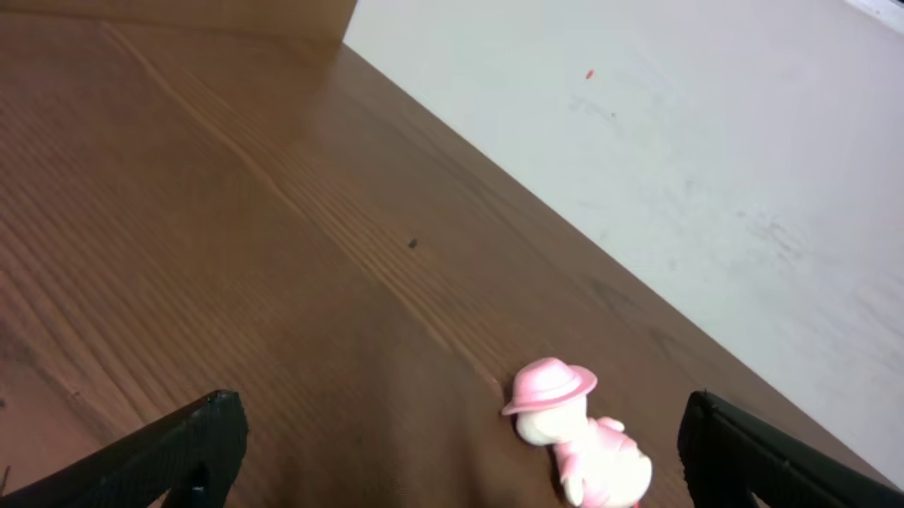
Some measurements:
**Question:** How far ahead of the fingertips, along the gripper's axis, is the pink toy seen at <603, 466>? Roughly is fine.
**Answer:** 13 centimetres

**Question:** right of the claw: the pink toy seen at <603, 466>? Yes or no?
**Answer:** Yes

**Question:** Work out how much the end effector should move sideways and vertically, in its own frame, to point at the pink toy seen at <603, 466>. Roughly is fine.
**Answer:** Right by 9 centimetres, then down by 17 centimetres

